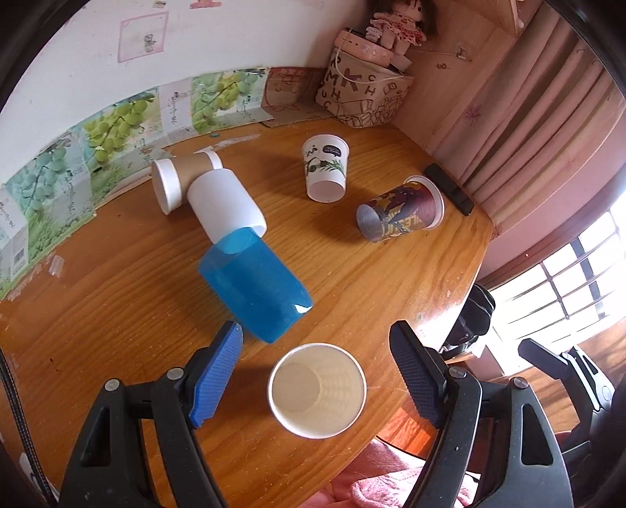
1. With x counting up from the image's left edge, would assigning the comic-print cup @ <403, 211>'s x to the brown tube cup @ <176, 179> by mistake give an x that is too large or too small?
too large
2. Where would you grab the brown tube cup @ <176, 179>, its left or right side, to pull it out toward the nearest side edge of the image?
left
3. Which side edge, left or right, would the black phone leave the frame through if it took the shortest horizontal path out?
right
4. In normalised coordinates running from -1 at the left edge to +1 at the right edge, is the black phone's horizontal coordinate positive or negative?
positive
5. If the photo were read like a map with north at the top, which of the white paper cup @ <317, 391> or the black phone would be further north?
the black phone
